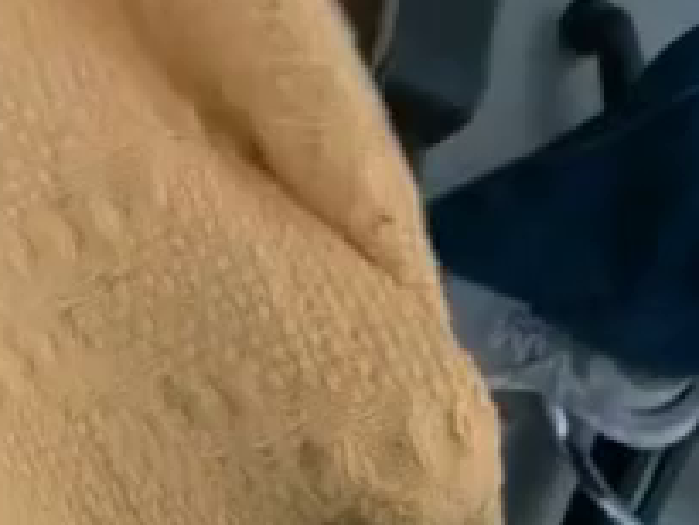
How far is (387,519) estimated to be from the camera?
0.349 feet

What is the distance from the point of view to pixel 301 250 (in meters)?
0.12

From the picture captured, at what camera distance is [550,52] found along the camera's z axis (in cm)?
114.0

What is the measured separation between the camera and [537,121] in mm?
1125

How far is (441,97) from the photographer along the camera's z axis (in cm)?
24.7

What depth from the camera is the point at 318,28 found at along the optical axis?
0.13 m

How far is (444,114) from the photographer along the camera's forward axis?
25.1cm
